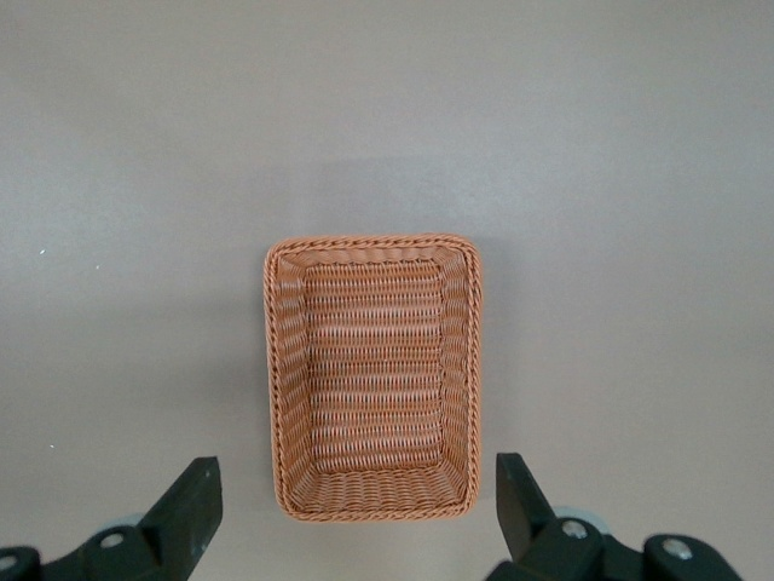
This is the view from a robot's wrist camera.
Tool tip moves 0.7 m along its heading. Still short of the basket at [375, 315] afterwards?
Answer: No.
